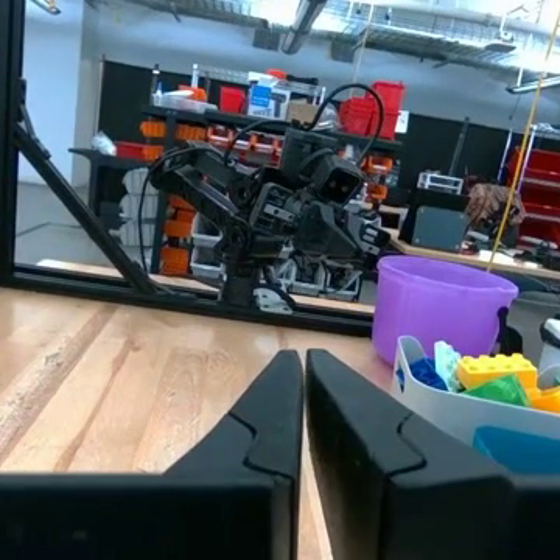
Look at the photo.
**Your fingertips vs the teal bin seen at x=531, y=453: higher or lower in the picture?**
higher

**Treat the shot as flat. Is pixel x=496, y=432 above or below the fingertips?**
below

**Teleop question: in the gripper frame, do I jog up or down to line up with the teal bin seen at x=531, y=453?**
down

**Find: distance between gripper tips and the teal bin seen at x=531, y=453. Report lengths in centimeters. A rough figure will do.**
about 39 cm

